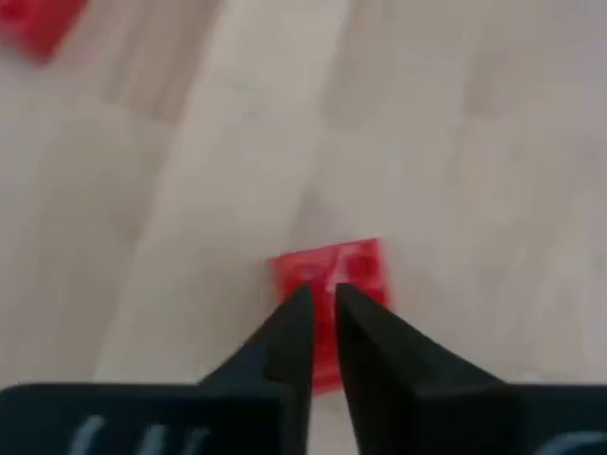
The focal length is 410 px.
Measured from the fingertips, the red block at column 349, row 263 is 1.4 cm away.
